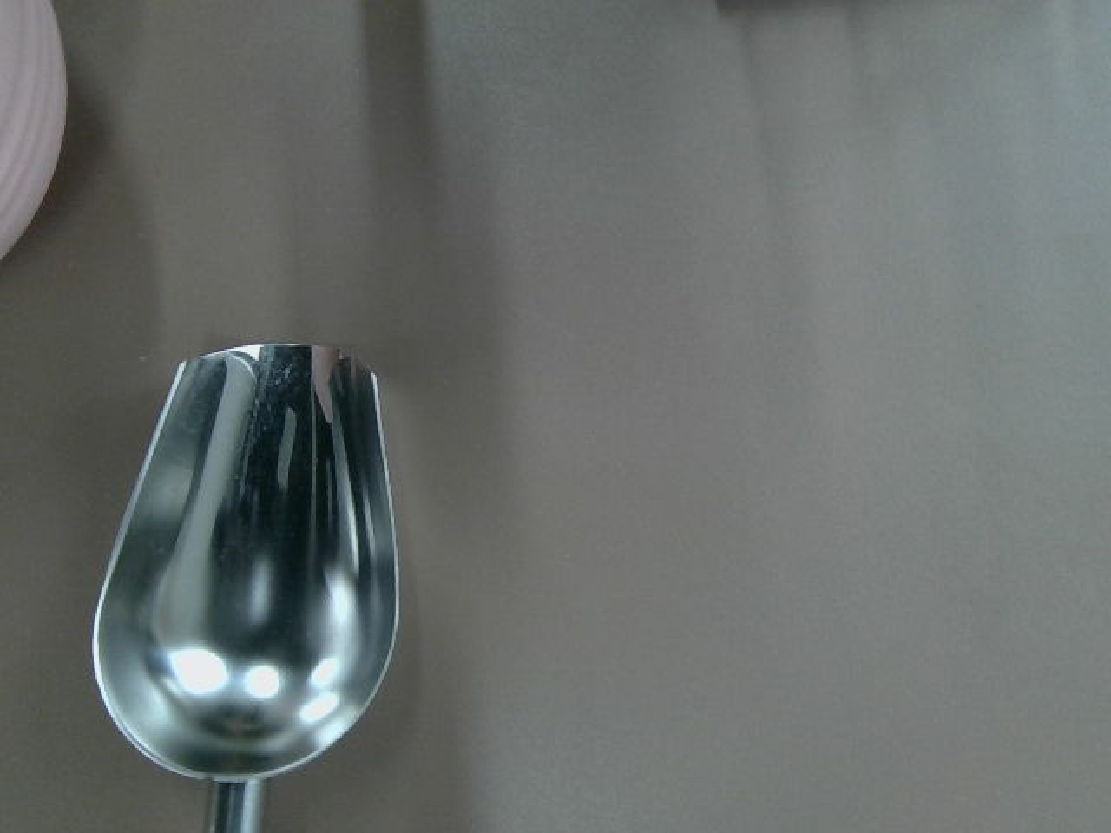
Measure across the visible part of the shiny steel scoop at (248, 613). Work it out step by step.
Physical size: about 14.7 cm
Endpoints: (200, 778), (326, 349)
Size in pixels = sqrt((326 - 200)^2 + (778 - 349)^2) = 447 px
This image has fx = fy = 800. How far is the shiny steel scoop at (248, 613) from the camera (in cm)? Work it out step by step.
Depth = focal length * physical size / size in pixels = 800 * 14.7 / 447 = 26.3 cm
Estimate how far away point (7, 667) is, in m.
0.293
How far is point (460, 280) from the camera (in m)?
0.306
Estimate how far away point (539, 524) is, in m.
0.301
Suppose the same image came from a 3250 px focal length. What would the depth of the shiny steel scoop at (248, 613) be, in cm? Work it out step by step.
Depth = focal length * physical size / size in pixels = 3250 * 14.7 / 447 = 106.9 cm
